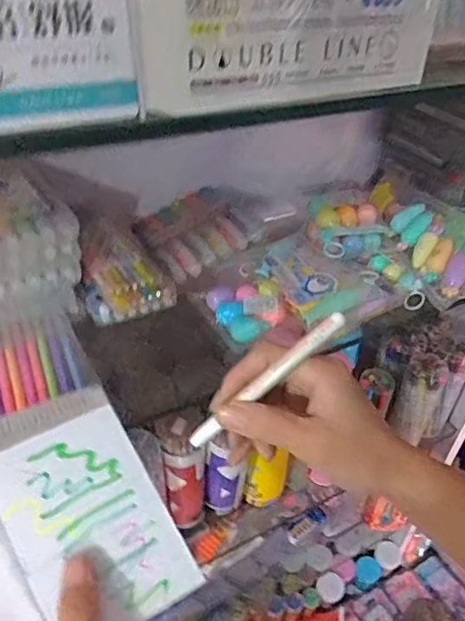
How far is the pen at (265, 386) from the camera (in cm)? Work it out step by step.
Edge pixels: (190, 446), (345, 316)
True size across the view ≈ 11.3 cm
Size in the image = √((345 − 190)² + (446 − 316)²) = 202 px
Focal length ≈ 520 px
Distance = focal length × true size / size in the image = 520 × 11.3 / 202 = 29.1 cm
